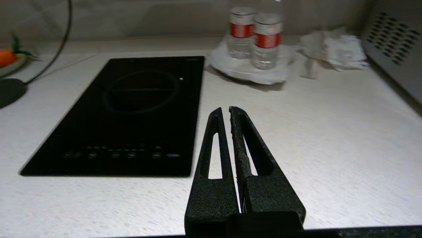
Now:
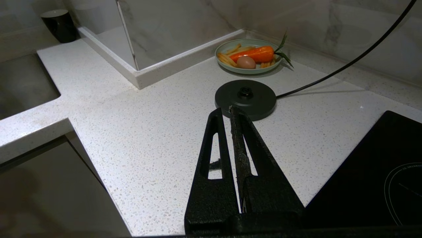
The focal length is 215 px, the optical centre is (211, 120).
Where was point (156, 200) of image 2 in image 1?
[15, 183]
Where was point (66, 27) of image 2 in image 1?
out of view
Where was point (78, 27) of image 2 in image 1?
out of view
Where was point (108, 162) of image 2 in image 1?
out of view
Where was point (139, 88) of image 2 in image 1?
out of view
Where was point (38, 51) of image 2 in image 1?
out of view
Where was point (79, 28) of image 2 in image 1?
out of view
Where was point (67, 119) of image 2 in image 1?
out of view
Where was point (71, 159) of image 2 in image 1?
out of view
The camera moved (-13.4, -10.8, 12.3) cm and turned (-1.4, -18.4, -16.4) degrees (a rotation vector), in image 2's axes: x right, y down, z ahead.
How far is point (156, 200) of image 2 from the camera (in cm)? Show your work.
Same point in image 1: (15, 183)
Lens distortion: small
Without the rotation = (15, 183) rotated by (1.4, 18.4, 16.4) degrees = (109, 128)
Shift in y = 128 - 200 = -72 px
Pixels from centre = 128 - 120 = 8 px
Depth = (focal length * move down - pixels from centre * move ahead) / shift = (215 * (-10.8) - 8 * 12.3) / (-72) = (-2322 - 98.4) / (-72) = -2420.4 / (-72) = 33.6 cm
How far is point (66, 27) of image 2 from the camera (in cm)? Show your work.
Same point in image 1: out of view, so can't triangulate
Depth: about 76.1 cm
